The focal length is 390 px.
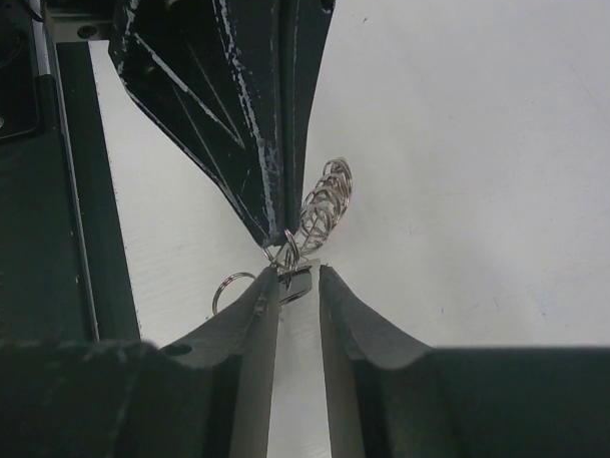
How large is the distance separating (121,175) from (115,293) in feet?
0.328

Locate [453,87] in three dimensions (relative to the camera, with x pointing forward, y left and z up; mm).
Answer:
(369, -140, 133)

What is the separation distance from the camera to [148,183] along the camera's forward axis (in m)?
0.328

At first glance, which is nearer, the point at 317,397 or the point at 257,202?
the point at 257,202

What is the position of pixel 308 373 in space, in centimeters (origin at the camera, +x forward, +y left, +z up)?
(28.2, -0.2, -10.4)

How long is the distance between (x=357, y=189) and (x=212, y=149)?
0.680 feet

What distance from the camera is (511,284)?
1.009ft

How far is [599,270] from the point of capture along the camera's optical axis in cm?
31.3

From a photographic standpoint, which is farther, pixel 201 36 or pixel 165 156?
pixel 165 156

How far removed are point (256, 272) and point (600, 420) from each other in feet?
0.927

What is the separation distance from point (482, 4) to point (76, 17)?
41.7 centimetres

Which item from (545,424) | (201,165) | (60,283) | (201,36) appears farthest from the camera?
(60,283)

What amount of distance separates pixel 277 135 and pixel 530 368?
100 mm

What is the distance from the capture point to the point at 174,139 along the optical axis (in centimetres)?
13.7

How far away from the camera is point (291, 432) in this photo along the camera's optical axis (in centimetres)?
26.8

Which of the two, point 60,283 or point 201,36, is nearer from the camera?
point 201,36

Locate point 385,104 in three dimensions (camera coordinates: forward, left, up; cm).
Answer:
(36.0, -7.4, 11.4)

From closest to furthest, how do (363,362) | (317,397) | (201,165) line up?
(363,362) < (201,165) < (317,397)

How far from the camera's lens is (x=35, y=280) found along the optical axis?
29.6 cm

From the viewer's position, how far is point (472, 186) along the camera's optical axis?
0.334m

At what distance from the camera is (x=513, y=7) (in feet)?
1.324

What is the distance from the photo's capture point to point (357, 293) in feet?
0.991

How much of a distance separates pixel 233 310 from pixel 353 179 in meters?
0.248
